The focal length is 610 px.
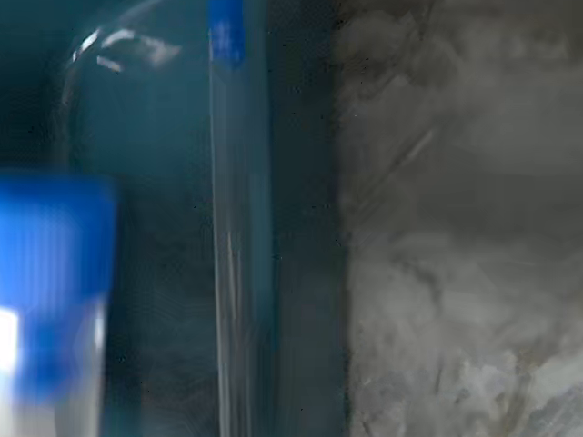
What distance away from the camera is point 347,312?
21.4 centimetres

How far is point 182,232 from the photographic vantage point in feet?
0.81

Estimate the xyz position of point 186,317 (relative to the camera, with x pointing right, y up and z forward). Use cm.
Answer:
(-4.0, -3.6, 24.3)

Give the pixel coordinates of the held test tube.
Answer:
(35, 322)

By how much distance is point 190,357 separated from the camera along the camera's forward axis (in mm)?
240

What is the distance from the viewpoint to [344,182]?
220 millimetres

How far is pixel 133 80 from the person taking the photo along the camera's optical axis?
0.27 metres

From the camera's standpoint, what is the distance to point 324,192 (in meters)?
0.20

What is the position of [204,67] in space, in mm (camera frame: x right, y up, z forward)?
(-34, 55, 250)

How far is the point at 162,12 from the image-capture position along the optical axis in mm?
262

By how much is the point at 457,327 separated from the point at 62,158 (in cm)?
18.0

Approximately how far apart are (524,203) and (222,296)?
0.310 feet

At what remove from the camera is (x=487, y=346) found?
0.20 meters

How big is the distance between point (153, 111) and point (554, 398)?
16.3 centimetres
